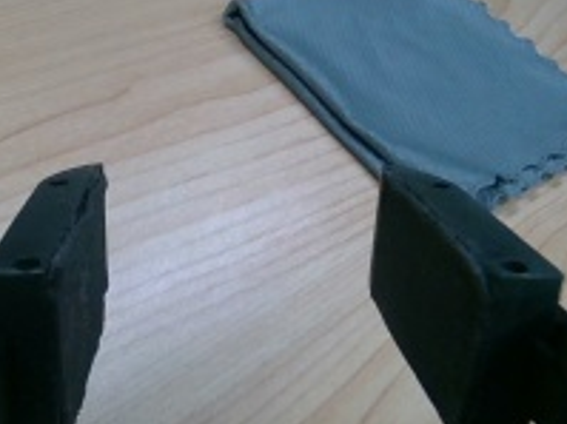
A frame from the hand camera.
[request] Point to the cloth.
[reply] (434, 75)
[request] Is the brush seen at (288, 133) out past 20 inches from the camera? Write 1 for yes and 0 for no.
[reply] not in the image
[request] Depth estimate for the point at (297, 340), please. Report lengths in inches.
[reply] 6.4 inches
